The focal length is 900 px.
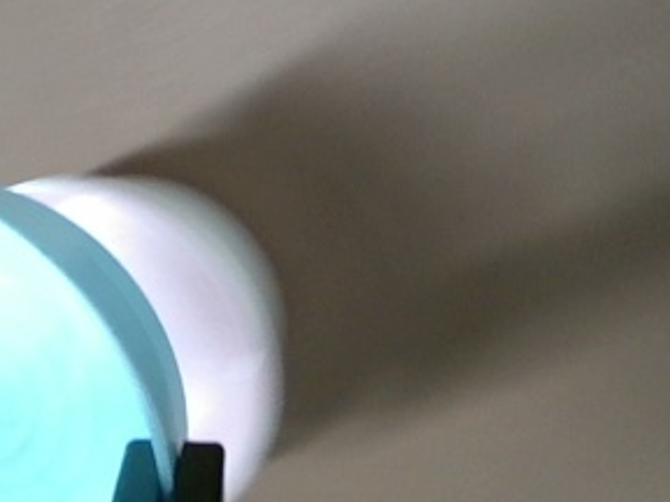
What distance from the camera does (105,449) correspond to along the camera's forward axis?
0.191 meters

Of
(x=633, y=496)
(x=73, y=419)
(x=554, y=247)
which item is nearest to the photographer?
(x=73, y=419)

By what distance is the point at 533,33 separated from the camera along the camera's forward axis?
0.872 feet

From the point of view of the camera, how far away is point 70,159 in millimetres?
308

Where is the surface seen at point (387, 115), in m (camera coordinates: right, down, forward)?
(0.016, -0.043, 0.282)

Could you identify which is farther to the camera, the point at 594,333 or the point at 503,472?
the point at 503,472

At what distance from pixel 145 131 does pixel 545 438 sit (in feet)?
0.542

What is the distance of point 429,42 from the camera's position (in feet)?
0.895

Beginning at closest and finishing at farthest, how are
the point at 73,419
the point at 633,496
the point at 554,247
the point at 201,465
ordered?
the point at 201,465 → the point at 73,419 → the point at 554,247 → the point at 633,496

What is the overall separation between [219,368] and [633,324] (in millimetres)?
128

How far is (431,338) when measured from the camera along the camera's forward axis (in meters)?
0.301

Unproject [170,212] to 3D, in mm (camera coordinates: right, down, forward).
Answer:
(-53, -13, 287)

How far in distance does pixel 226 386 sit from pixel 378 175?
83 mm

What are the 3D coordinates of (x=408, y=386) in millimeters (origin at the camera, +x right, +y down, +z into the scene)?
(23, 44, 308)

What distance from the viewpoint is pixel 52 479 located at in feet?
0.637

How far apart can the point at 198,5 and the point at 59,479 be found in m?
0.157

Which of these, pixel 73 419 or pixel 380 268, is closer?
pixel 73 419

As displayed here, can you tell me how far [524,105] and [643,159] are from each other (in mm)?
37

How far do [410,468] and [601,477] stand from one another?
0.199ft

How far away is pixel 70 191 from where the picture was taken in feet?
0.944

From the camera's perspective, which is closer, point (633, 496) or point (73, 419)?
point (73, 419)

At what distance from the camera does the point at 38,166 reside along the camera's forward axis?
311mm

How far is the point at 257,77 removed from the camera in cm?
28.7
